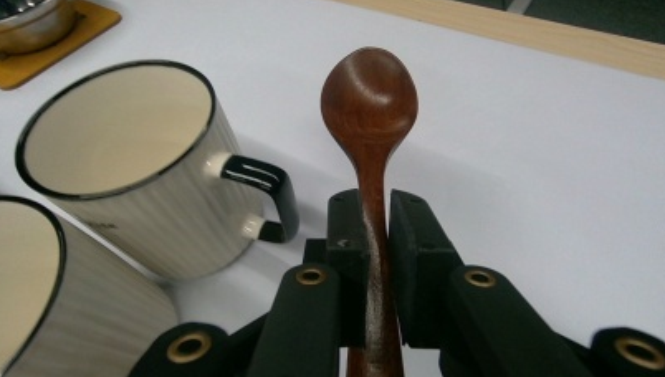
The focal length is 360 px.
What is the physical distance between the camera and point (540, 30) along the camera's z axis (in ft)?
1.178

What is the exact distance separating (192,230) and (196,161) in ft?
0.140

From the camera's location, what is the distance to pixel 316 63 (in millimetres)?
328

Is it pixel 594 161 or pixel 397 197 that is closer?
pixel 397 197

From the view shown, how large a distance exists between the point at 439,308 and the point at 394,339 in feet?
0.049

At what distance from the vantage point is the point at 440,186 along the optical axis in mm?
242

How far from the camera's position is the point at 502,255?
0.686 ft

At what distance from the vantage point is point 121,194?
13.9 cm

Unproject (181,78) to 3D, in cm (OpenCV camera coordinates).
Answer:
(-7.8, -5.7, 18.7)

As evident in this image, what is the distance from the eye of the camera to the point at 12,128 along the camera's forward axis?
0.316 m

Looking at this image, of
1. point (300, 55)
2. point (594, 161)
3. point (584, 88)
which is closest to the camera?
point (594, 161)

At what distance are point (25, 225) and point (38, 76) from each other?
0.948ft

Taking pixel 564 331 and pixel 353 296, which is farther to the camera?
pixel 564 331

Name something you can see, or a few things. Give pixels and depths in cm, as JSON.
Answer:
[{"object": "dark red-brown wooden spoon", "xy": [369, 101], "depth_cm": 12.4}]

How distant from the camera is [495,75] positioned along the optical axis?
0.299 meters

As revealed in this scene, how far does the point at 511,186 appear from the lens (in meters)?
0.236

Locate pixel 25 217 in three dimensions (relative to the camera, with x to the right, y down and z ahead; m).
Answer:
(-0.126, 0.012, 0.149)

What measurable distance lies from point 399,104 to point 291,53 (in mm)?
243
